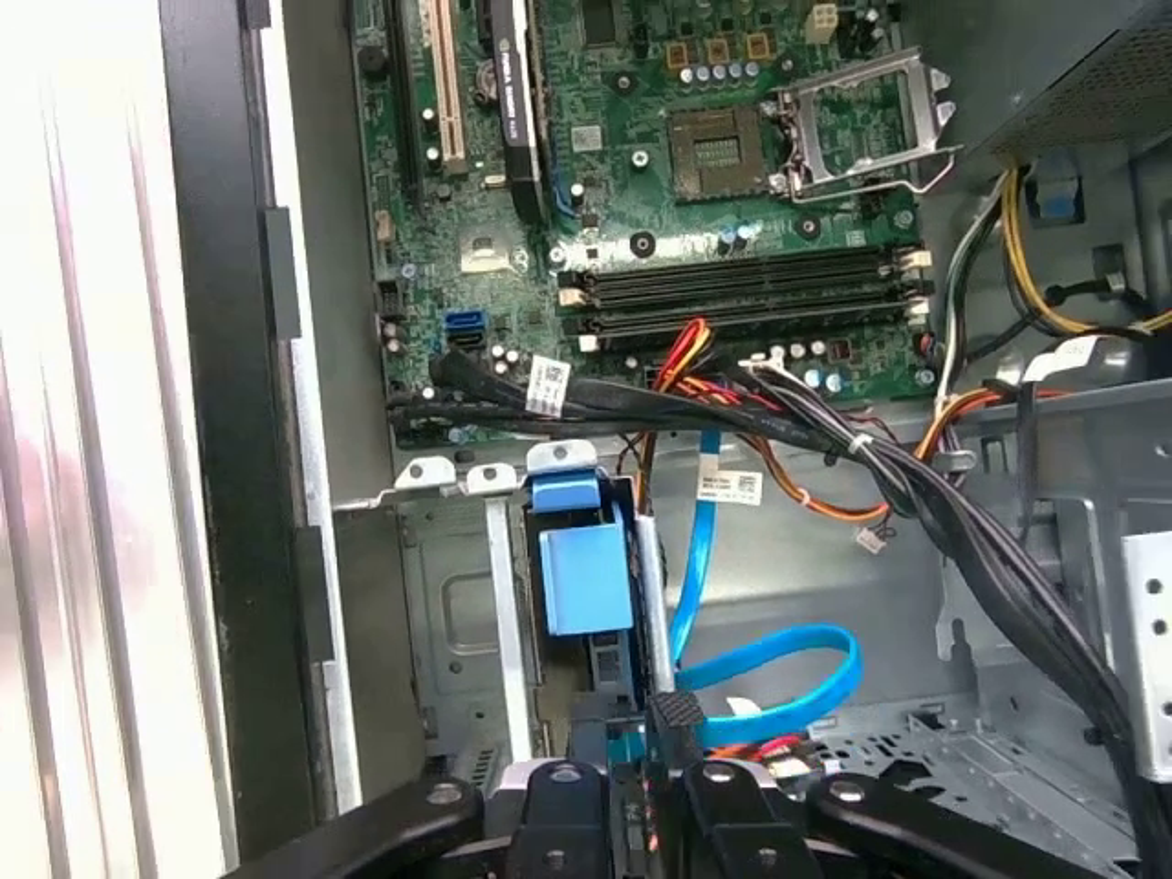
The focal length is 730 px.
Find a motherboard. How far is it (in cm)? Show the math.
Position in the image: (583, 184)
Edge pixels: (370, 206), (912, 195)
Size in the image = √((912 − 370)² + (206 − 195)²) = 542 px
Actual size ≈ 24.3 cm
Depth = focal length × actual size ÷ size in the image = 730 × 24.3 ÷ 542 = 32.7 cm
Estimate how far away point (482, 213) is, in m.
0.325
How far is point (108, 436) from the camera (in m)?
0.340
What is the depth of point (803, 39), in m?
0.328
